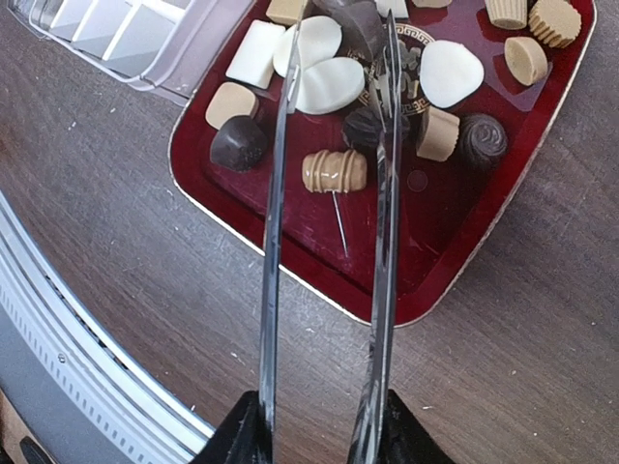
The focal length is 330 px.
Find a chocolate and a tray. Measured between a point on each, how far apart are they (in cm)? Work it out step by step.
Chocolate: at (239, 144), depth ≈ 14.8 cm
Tray: at (455, 203), depth ≈ 15.7 cm
Gap across the image ≈ 11.0 cm
Depth gap = 15.7 - 14.8 = 0.9 cm
Total distance = √(gap across the image² + depth gap²) = √(11.0² + 0.9²) = 11.0 cm
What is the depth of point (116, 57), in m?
0.14
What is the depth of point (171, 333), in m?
0.21
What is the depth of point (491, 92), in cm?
14.6
